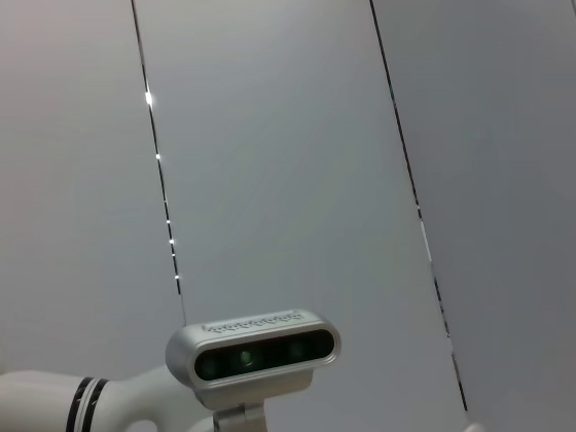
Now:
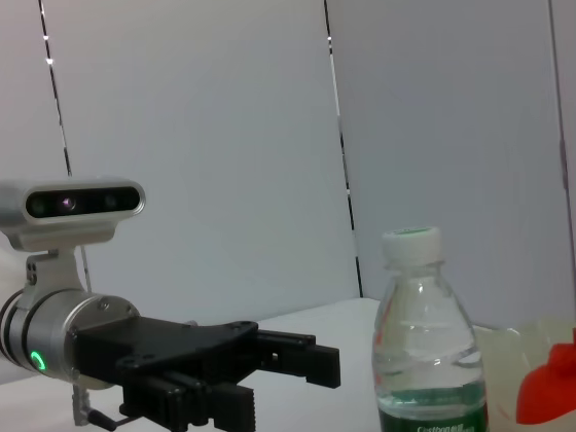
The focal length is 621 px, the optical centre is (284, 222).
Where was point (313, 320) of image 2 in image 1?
out of view
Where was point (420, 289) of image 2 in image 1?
out of view
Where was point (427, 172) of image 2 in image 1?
[543, 377]
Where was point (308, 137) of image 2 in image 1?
[415, 339]
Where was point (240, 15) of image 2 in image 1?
[342, 233]
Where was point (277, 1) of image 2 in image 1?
[375, 217]
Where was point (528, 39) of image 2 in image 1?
out of view
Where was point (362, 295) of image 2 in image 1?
out of view
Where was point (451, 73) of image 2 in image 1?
[552, 282]
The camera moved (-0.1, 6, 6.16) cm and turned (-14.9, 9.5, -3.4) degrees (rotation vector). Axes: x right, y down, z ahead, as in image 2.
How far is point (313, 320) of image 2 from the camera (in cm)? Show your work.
Match in image 1: out of view, so can't triangulate
Estimated depth ≈ 90.1 cm
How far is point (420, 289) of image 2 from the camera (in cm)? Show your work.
Match in image 1: out of view, so can't triangulate
Estimated depth ≈ 34.1 cm
